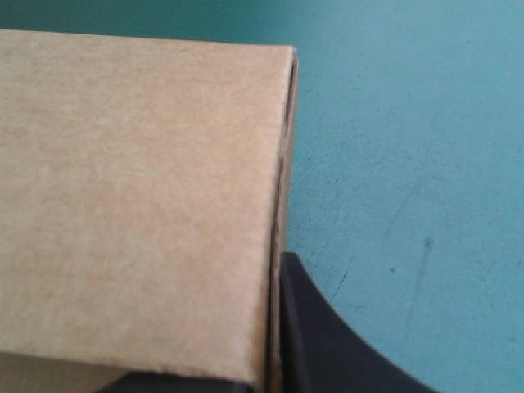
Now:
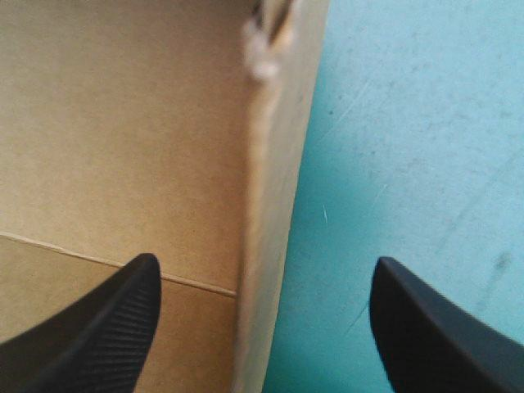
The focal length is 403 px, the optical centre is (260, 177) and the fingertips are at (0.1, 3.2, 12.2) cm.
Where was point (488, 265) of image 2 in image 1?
[420, 245]
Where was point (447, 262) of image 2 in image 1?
[393, 244]
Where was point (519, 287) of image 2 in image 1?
[442, 258]
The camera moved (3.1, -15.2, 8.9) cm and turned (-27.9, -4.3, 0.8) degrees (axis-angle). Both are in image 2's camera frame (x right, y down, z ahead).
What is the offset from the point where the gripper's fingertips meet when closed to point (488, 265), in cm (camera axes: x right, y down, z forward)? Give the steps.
In image 1: (420, 245)
Lens distortion: small
Without the rotation = (420, 245) rotated by (27.9, 4.3, -0.8) degrees = (464, 40)
Shift in y = 40 − 265 = -225 px
Pixels from centre = 40 − 177 = -137 px
Depth = (focal length × move down − pixels from centre × move ahead) ÷ shift = (403 × (-15.2) − (-137) × 8.9) ÷ (-225) = (-6125.6 − (-1219.3)) ÷ (-225) = -4906.3 ÷ (-225) = 21.8 cm
Right of the camera ≈ 12.1 cm
Down from the camera ≈ 4.7 cm
Offset = (right, down, depth) − fingertips = (12.1, 4.7, 21.8) − (0.1, 3.2, 12.2) = (12.0, 1.5, 9.6) cm
Between the fingers? no
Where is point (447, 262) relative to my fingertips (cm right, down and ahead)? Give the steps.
In image 1: (393, 244)
Lens distortion: small
Without the rotation = (393, 244) rotated by (27.9, 4.3, -0.8) degrees = (434, 39)
Shift in y = 39 − 262 = -223 px
Pixels from centre = 39 − 177 = -138 px
Depth = (focal length × move down − pixels from centre × move ahead) ÷ shift = (403 × (-15.2) − (-138) × 8.9) ÷ (-223) = (-6125.6 − (-1228.2)) ÷ (-223) = -4897.4 ÷ (-223) = 22.0 cm
Right of the camera = (x − centre x) × depth ÷ focal length = (447 − 260) × 22.0 ÷ 403 = 10.2 cm
Down from the camera = (y − centre y) × depth ÷ focal length = (262 − 177) × 22.0 ÷ 403 = 4.6 cm
Offset = (right, down, depth) − fingertips = (10.2, 4.6, 22.0) − (0.1, 3.2, 12.2) = (10.1, 1.4, 9.8) cm
Between the fingers? no
